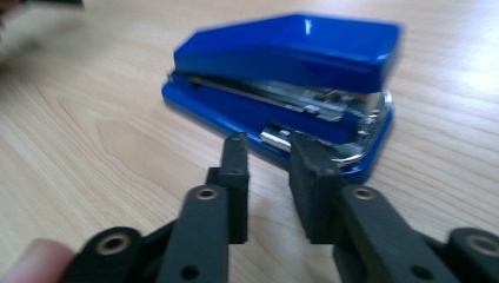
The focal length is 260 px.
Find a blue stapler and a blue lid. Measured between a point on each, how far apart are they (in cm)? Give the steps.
Blue stapler: at (275, 77), depth ≈ 9.7 cm
Blue lid: at (305, 50), depth ≈ 8.1 cm
Offset across the image ≈ 0.9 cm
Depth offset = 9.7 − 8.1 = 1.6 cm
Total distance = √(offset across the image² + depth offset²) = √(0.9² + 1.6²) = 1.8 cm
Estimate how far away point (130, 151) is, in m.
0.155
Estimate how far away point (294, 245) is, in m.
0.104
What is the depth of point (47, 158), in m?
0.168
